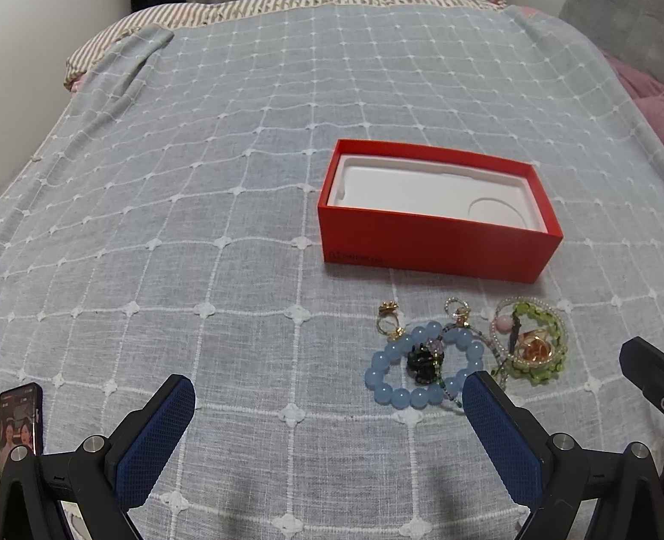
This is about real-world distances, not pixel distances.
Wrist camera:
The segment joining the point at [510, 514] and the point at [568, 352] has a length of 12 cm.
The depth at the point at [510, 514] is 12 cm.
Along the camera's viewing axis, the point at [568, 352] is 18 cm out.
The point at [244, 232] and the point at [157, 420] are 21 cm apart.
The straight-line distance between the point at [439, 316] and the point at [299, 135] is 28 cm.
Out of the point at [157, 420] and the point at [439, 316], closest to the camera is the point at [157, 420].
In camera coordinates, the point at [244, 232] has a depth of 27 cm.
